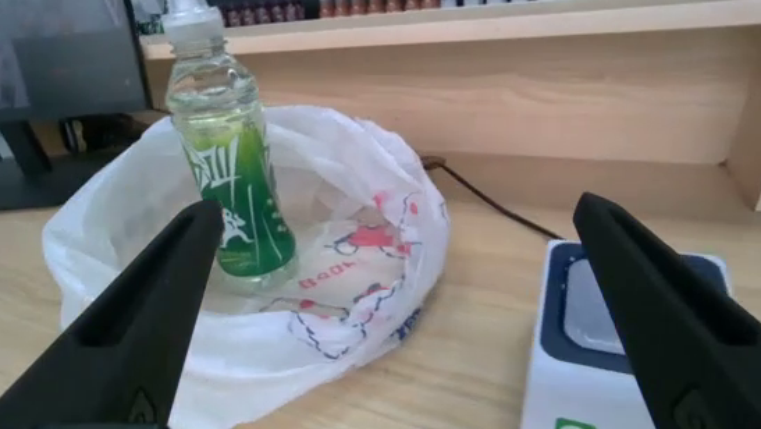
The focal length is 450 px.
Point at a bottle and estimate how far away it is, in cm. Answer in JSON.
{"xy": [213, 103], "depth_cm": 32.3}
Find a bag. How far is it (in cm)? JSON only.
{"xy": [281, 339], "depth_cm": 30.8}
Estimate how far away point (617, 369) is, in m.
0.212
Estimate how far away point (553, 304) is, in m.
0.253
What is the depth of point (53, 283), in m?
0.457
